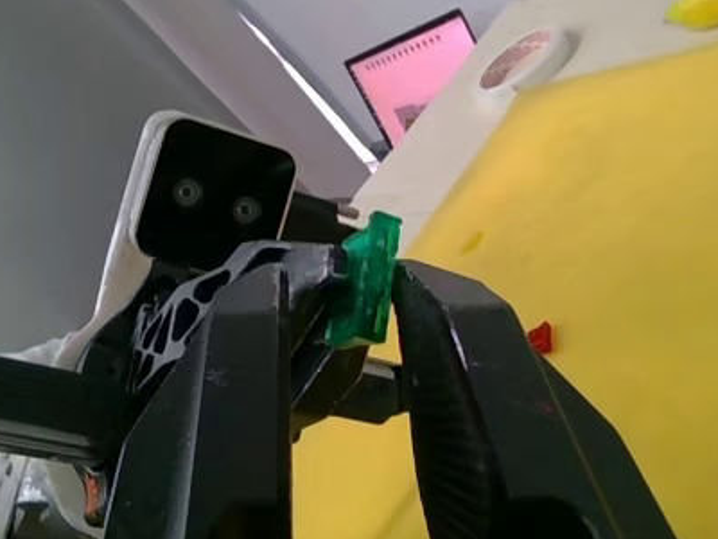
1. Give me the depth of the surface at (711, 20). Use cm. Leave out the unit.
51
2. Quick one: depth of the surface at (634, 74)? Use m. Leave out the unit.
0.51
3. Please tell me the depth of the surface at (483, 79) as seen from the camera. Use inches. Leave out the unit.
28
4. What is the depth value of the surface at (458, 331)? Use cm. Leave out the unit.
8
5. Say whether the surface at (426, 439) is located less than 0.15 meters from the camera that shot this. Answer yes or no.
Yes
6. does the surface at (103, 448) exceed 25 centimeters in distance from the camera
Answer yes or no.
No
